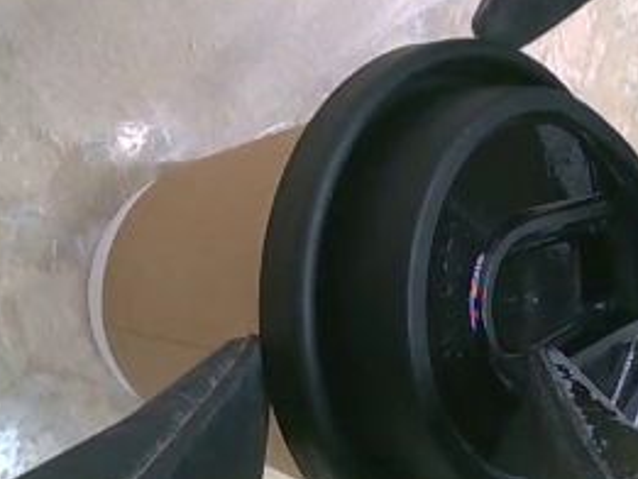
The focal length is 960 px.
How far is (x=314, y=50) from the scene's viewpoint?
0.27 metres

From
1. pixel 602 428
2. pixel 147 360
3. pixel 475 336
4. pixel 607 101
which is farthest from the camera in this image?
pixel 607 101

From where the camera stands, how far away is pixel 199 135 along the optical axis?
0.25 metres

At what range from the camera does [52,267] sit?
0.733 feet

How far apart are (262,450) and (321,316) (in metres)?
0.02

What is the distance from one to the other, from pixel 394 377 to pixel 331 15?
0.16m

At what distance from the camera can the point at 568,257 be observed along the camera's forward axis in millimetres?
165

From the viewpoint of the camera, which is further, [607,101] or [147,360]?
[607,101]

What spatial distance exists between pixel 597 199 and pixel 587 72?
0.20 m

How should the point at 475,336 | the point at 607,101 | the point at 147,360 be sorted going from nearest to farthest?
the point at 475,336 → the point at 147,360 → the point at 607,101

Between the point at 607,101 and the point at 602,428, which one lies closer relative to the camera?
the point at 602,428

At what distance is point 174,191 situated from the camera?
0.22 meters

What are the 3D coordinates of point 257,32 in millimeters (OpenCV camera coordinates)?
(-16, -55, 258)

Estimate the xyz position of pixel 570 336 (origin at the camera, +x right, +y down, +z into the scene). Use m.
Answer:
(0.044, 0.017, 0.164)

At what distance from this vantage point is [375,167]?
144 millimetres

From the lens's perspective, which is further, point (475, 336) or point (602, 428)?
point (475, 336)

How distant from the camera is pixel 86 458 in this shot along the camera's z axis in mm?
100

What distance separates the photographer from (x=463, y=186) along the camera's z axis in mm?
146

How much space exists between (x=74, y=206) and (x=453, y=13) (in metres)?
0.14

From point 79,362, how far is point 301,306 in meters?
0.10

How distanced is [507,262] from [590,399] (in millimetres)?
42

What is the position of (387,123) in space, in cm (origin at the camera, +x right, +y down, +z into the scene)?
(1.1, -1.8, 15.0)

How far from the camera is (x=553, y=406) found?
0.365ft
